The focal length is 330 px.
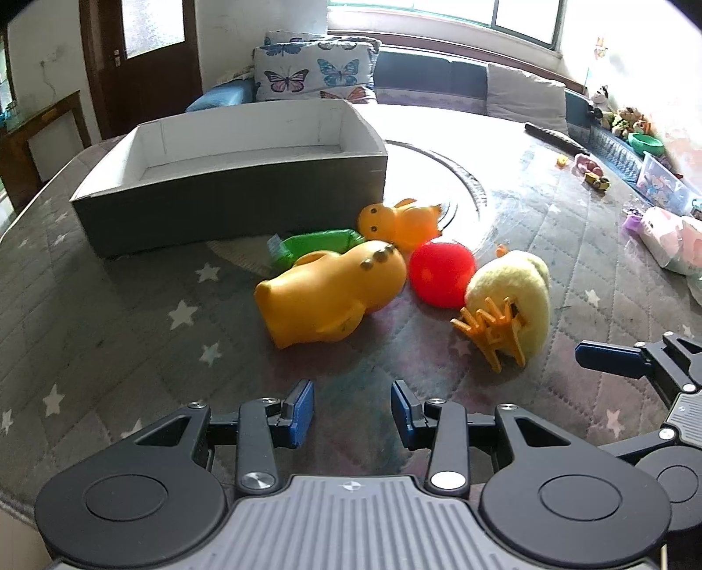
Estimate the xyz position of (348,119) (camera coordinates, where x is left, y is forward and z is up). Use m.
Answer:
(0.007, 0.335, 0.219)

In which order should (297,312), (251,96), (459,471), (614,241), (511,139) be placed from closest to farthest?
1. (459,471)
2. (297,312)
3. (614,241)
4. (511,139)
5. (251,96)

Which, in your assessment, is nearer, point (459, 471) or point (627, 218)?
point (459, 471)

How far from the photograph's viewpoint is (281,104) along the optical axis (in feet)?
1.07

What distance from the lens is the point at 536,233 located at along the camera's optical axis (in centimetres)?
28.9

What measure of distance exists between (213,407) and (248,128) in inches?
13.04

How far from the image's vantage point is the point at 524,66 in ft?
5.42

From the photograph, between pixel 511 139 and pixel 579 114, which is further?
pixel 579 114

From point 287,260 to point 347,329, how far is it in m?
0.06

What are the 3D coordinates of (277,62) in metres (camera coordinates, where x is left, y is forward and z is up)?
(0.369, 1.220, 1.187)

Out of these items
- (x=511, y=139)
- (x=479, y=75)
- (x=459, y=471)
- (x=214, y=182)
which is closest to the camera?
(x=459, y=471)

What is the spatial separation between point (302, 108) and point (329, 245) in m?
0.25

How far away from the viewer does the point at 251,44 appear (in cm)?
133.3

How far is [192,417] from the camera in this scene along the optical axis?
81mm

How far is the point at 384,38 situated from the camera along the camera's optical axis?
5.216 feet

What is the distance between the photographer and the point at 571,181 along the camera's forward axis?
1.312ft

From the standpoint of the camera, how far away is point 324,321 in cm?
17.0

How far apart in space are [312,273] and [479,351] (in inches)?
4.51

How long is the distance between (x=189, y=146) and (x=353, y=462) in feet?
1.29

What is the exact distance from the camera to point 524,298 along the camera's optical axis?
6.46 inches

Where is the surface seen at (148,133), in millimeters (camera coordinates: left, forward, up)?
(253, 298, 215)

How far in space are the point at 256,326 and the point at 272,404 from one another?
0.11 m

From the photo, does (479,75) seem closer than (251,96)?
No
